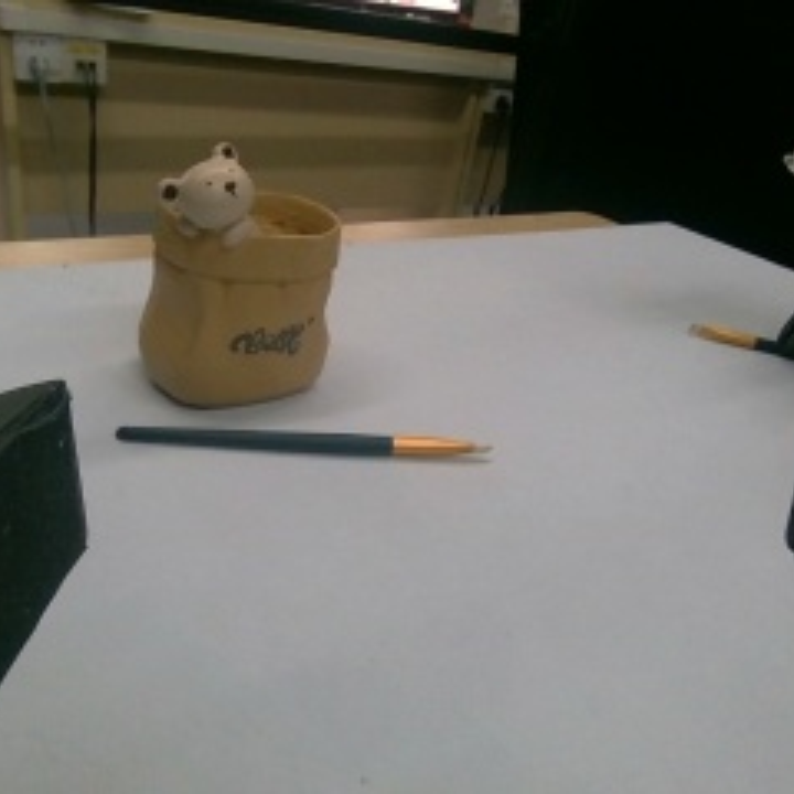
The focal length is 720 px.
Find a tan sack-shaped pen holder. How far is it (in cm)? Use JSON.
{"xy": [236, 339], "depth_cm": 29.2}
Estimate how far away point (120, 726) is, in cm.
17.8
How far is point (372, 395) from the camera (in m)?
0.342
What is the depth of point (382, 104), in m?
1.808
